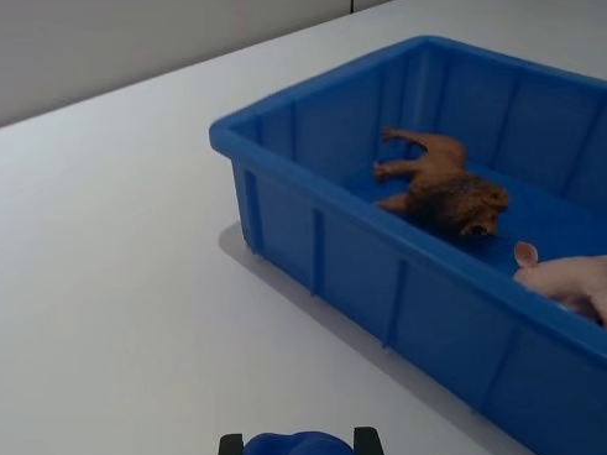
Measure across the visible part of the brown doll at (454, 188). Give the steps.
Physical size ≈ 6.8 cm
Edges: (387, 162), (506, 208)
Size in the image = √((506 - 387)² + (208 - 162)²) = 128 px
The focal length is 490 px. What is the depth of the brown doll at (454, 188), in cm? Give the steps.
Depth = focal length · physical size / size in the image = 490 · 6.8 / 128 = 26.0 cm
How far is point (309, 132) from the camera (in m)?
0.272
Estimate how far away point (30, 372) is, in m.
0.224
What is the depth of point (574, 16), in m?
0.526
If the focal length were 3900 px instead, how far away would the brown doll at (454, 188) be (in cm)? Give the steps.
Depth = focal length · physical size / size in the image = 3900 · 6.8 / 128 = 207.2 cm
